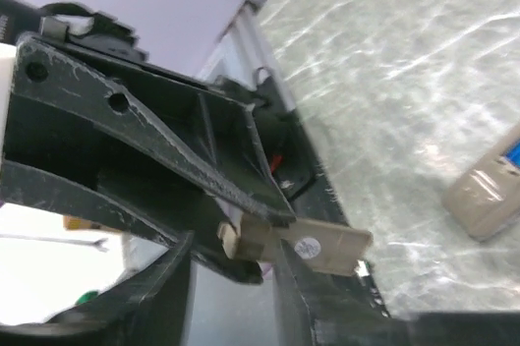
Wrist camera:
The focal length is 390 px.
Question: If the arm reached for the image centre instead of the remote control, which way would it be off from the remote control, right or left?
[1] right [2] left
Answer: 2

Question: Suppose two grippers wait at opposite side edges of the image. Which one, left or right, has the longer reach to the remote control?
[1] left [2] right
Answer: 1

